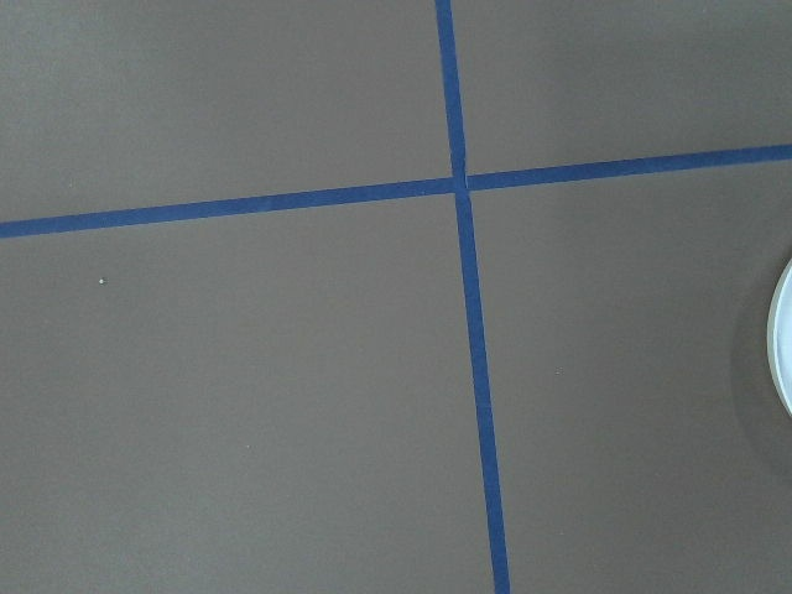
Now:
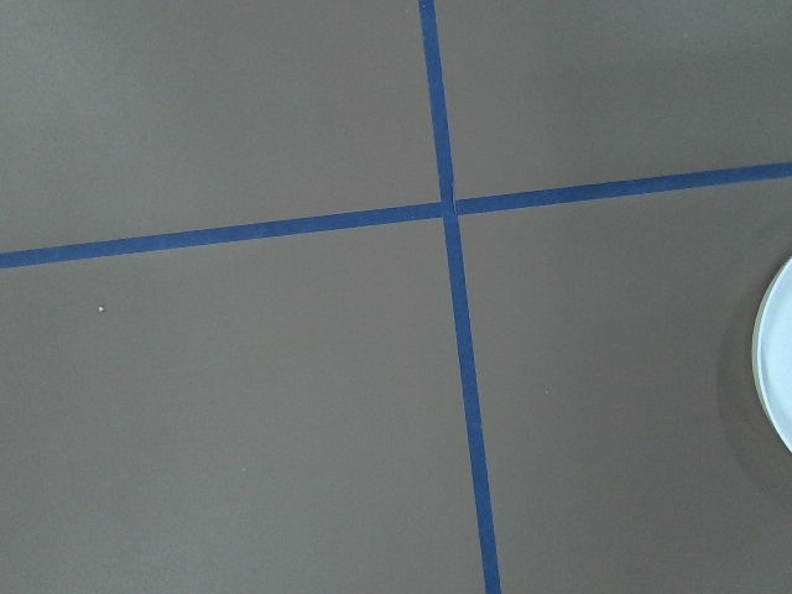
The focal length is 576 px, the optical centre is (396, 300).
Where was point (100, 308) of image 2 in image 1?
[101, 280]
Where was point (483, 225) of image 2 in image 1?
[495, 202]
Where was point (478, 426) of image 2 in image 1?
[487, 406]
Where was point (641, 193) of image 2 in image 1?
[657, 171]
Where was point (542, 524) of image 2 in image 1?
[551, 507]
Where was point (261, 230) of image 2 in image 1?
[268, 204]
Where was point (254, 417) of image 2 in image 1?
[258, 395]
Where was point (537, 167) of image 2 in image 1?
[551, 143]
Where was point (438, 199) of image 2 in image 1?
[450, 175]
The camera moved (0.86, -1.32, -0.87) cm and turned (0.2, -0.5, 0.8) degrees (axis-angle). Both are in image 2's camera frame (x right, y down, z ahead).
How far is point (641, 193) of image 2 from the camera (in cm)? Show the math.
Match in image 1: (657, 171)
Lens distortion: small
Corrected for the turn = (657, 171) rotated by (-0.2, 0.5, -0.8) degrees = (661, 169)
Shift in y = 169 − 193 = -24 px
Pixels from centre = 169 − 300 = -131 px
Depth = (focal length × move down − pixels from centre × move ahead) / shift = (576 × (-1.32) − (-131) × (-0.87)) / (-24) = (-760.32 − 113.97) / (-24) = -874.29 / (-24) = 36.4 cm
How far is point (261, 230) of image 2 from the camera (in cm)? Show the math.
Match in image 1: (268, 204)
Lens distortion: small
Corrected for the turn = (268, 204) rotated by (-0.2, 0.5, -0.8) degrees = (272, 208)
Shift in y = 208 − 230 = -22 px
Pixels from centre = 208 − 300 = -92 px
Depth = (focal length × move down − pixels from centre × move ahead) / shift = (576 × (-1.32) − (-92) × (-0.87)) / (-22) = (-760.32 − 80.04) / (-22) = -840.36 / (-22) = 38.2 cm
